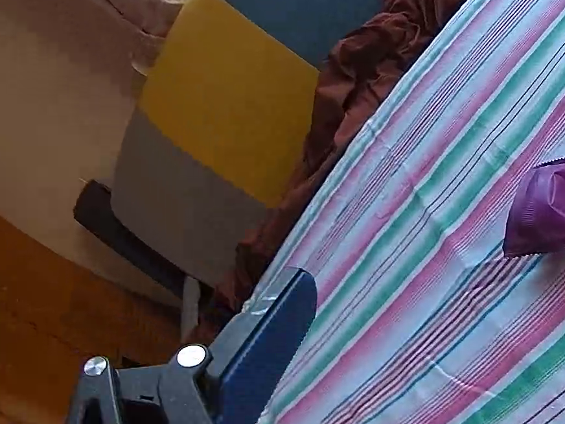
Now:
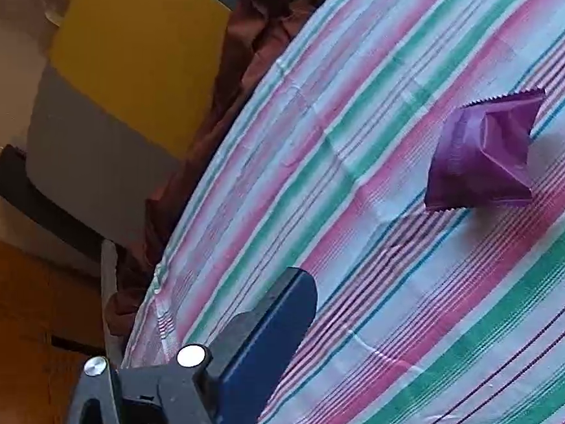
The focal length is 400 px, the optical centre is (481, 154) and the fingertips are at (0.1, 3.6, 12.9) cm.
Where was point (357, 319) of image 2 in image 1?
[439, 351]
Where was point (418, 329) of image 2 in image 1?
[493, 359]
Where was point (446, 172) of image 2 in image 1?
[521, 223]
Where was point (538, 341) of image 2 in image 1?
out of view
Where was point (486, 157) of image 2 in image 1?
[554, 211]
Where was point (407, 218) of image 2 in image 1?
[489, 263]
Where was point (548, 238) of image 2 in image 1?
out of view
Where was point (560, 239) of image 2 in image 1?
out of view
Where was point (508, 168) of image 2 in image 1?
out of view
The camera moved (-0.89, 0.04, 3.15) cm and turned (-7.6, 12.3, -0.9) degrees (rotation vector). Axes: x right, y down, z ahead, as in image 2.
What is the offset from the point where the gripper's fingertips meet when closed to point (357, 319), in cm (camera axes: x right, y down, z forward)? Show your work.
Match in image 1: (439, 351)
Lens distortion: too large to triangulate
Depth: about 20.8 cm
Right of the camera: about -7.1 cm
Down from the camera: about 9.5 cm
Offset = (right, down, depth) - fingertips = (-7.1, 9.5, 20.8) - (0.1, 3.6, 12.9) = (-7.2, 5.9, 7.9) cm
Would closing now pinch that exact spot? no
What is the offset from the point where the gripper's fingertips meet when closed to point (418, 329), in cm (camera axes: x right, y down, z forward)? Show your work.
Match in image 1: (493, 359)
Lens distortion: too large to triangulate
Depth: about 18.8 cm
Right of the camera: about -3.2 cm
Down from the camera: about 8.9 cm
Offset = (right, down, depth) - fingertips = (-3.2, 8.9, 18.8) - (0.1, 3.6, 12.9) = (-3.3, 5.3, 5.9) cm
Would closing now pinch that exact spot? no
